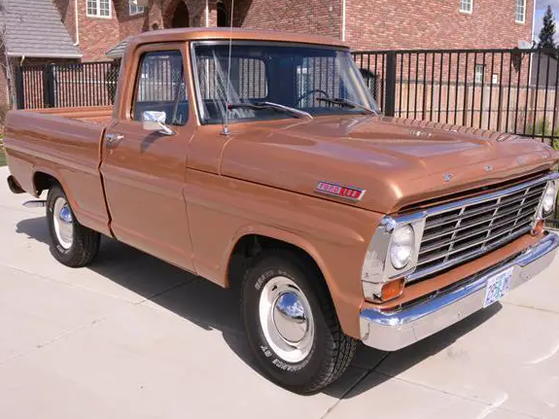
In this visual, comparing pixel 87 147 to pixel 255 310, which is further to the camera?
pixel 87 147

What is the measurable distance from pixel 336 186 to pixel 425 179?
1.50ft

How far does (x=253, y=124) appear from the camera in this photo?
429cm

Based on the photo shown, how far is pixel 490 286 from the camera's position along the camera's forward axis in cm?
375

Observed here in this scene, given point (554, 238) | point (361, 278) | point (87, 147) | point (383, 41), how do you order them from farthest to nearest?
point (383, 41), point (87, 147), point (554, 238), point (361, 278)

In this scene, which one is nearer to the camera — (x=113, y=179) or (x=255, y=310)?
(x=255, y=310)

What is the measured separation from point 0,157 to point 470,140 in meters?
13.6

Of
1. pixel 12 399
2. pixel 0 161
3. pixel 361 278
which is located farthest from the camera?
pixel 0 161

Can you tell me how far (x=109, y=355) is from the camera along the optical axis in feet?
14.3

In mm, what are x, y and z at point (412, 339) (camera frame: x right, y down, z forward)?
(696, 681, 3282)

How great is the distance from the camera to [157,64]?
4.81 m

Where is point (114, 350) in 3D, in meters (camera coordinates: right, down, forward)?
(-1.16, 0.99, 4.43)

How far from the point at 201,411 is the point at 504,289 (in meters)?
2.00

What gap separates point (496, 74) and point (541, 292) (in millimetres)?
19569

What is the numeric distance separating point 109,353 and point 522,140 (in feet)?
10.6

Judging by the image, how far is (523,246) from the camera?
4.26 meters

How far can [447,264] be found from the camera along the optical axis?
11.7ft

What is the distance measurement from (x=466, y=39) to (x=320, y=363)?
21.7 metres

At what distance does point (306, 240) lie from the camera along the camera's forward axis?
3.43 m

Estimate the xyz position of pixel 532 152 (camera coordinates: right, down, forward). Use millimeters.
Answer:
(1681, -381, 4172)

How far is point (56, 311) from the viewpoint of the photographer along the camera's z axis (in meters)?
5.15

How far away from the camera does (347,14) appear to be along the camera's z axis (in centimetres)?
1822
